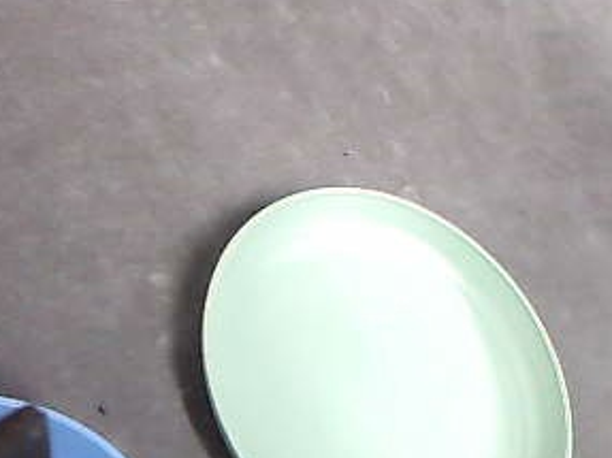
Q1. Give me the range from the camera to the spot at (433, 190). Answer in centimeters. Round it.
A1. 57

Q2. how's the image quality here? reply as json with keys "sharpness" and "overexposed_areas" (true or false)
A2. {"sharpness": "a bit blurry", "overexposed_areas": true}

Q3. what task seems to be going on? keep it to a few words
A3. unclear, maybe handling dishes

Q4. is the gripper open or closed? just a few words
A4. can't tell from this view

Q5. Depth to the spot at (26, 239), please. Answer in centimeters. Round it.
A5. 44

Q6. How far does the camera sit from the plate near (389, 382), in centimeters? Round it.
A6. 47

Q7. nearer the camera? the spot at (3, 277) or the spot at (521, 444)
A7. spot at (3, 277)

